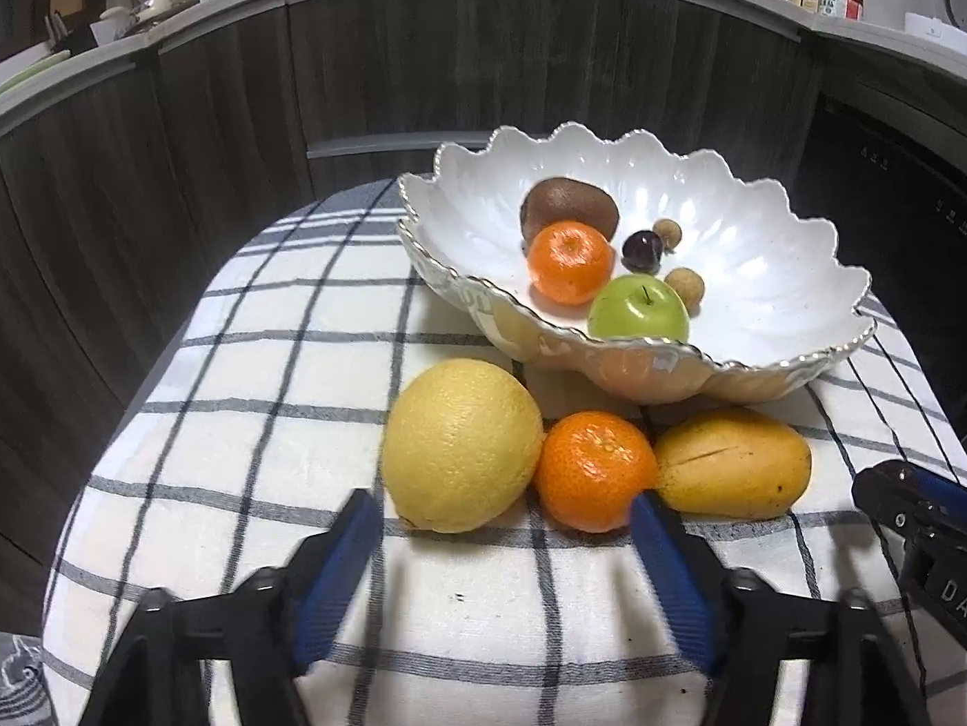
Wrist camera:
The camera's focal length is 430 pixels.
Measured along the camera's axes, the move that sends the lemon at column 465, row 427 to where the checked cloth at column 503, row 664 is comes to 0.01 m right, 0.08 m down and 0.01 m back.
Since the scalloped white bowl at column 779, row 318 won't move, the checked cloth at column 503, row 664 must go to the right in the image to meet it.
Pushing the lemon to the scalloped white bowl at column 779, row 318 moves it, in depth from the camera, farther
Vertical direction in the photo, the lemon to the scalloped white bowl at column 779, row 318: up.
